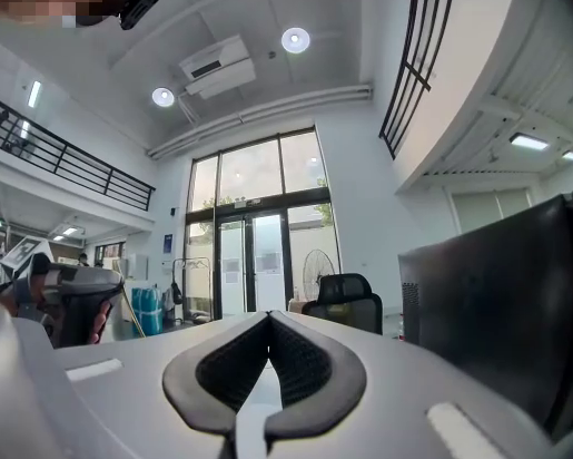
In the depth comparison of pixel (377, 124) and pixel (278, 125), the closer one is pixel (377, 124).
Seen from the camera, pixel (223, 282) lies at a depth of 10.9 feet.
In camera coordinates, pixel (312, 192) has a depth of 10.9 feet.
Looking through the camera, pixel (302, 217) is about 10.8 feet away.
